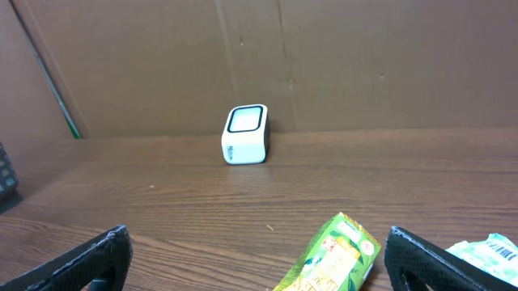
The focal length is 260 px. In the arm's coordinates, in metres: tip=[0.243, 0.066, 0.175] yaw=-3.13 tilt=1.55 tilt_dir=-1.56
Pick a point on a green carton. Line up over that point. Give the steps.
Green carton: at (336, 259)
Going straight down, the gripper lands: below the image
Offset right in the image ≈ 0.051 m
Offset up in the image ≈ 0.107 m
Image right, in the arm's axes = (cos(yaw), sin(yaw)) = (cos(-3.13), sin(-3.13)) = (-1.000, -0.012)
Image up, in the arm's axes = (-sin(yaw), cos(yaw)) = (0.012, -1.000)
Move = offset right · image right + offset up · image up = 0.051 · (-1.000, -0.012) + 0.107 · (0.012, -1.000) = (-0.050, -0.108) m
New position = tip + move = (0.243, 0.066) + (-0.050, -0.108) = (0.193, -0.042) m
Length of the move = √((-0.050)² + (-0.108)²) = 0.119 m
Already lined up (within 0.02 m)? 0.119 ≥ 0.02, so no
